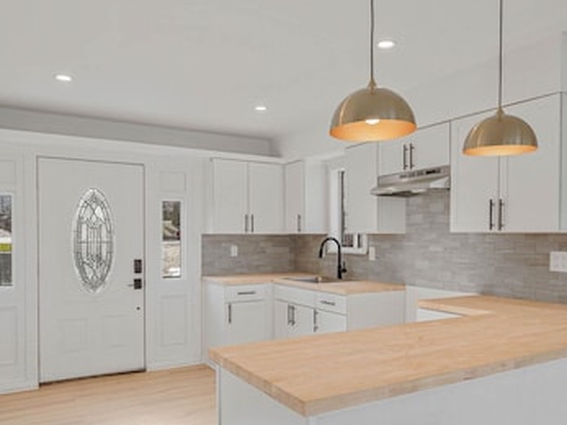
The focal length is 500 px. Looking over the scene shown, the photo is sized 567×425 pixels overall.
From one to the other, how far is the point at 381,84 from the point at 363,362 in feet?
8.47

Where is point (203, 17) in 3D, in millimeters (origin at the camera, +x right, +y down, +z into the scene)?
(-408, -1005, 2648)

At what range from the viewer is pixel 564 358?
5.86 feet

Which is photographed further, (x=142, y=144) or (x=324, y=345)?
(x=142, y=144)

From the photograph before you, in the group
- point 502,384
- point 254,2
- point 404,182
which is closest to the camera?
point 502,384

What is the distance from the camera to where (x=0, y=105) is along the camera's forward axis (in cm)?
445

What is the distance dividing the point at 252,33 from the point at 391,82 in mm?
1256

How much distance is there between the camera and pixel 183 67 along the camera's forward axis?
3420 mm

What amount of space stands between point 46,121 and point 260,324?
8.94ft

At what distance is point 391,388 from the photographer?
1374mm

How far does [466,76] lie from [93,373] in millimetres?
4225

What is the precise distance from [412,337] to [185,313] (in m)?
3.69

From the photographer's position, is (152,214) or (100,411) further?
(152,214)

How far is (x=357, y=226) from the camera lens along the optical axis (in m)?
4.31

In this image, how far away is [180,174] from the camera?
5290 mm

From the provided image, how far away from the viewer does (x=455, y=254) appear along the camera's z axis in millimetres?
3773

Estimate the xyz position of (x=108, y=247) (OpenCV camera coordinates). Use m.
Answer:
(-1.69, 0.35, 4.94)

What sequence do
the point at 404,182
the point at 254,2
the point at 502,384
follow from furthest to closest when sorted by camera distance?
1. the point at 404,182
2. the point at 254,2
3. the point at 502,384

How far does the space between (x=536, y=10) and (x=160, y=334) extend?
4.31 m

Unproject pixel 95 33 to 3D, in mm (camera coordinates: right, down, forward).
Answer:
(-1039, -991, 2884)

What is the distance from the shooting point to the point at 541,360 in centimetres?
169

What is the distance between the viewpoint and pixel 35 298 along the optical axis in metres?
4.60

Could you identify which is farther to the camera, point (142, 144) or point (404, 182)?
point (142, 144)
